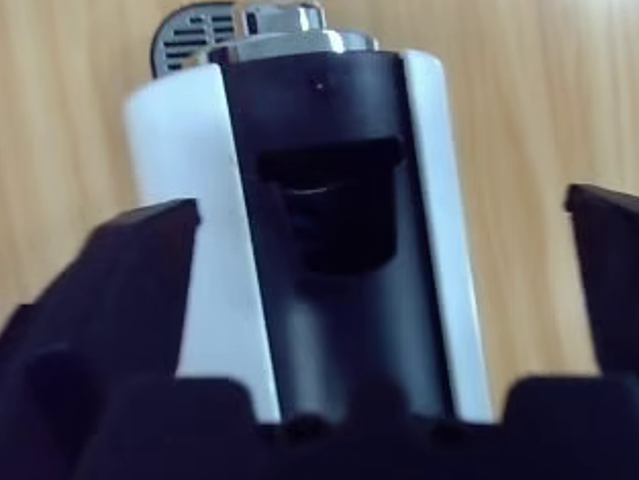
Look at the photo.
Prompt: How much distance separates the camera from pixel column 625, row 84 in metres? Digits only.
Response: 0.434

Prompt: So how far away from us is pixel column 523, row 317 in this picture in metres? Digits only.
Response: 0.422

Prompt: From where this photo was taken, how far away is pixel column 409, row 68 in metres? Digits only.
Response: 0.168

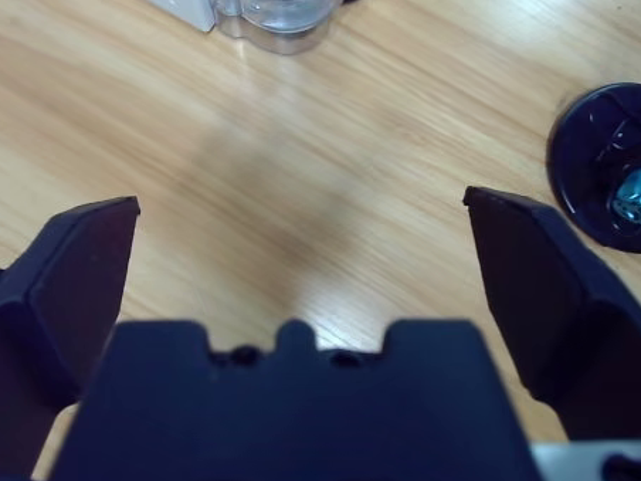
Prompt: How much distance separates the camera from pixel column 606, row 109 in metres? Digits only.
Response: 0.279

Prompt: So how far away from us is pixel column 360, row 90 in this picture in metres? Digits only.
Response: 0.274

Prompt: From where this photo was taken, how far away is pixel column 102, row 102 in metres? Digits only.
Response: 0.259

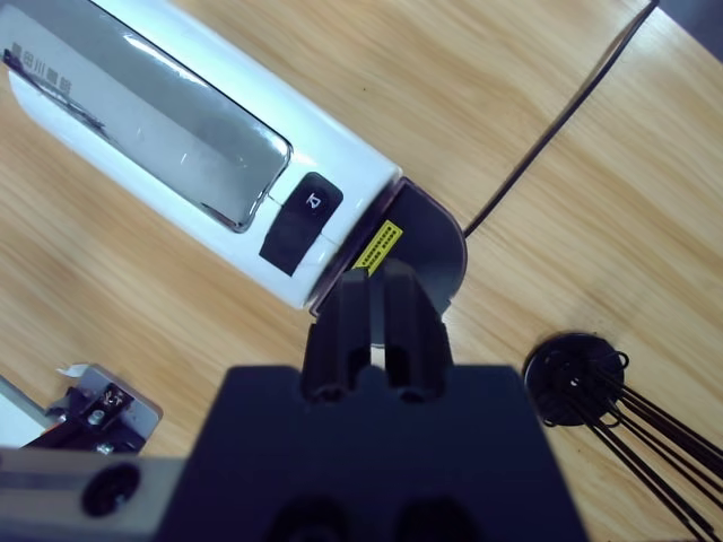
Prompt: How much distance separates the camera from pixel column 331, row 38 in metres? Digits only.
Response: 0.347

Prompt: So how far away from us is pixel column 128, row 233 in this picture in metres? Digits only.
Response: 0.387

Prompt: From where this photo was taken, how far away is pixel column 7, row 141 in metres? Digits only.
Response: 0.378

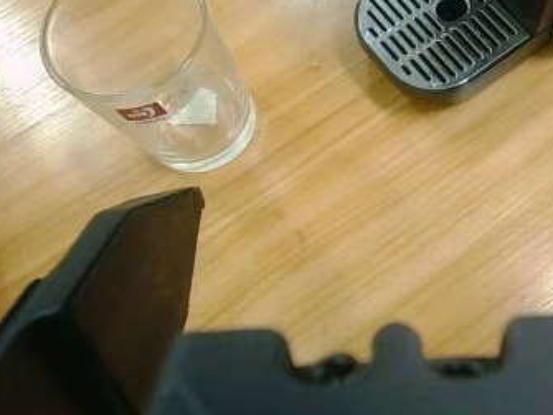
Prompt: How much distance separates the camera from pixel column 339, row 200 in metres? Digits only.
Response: 0.269

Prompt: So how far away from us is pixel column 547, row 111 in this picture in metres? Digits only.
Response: 0.256

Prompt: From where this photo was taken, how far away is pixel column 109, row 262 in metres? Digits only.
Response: 0.091

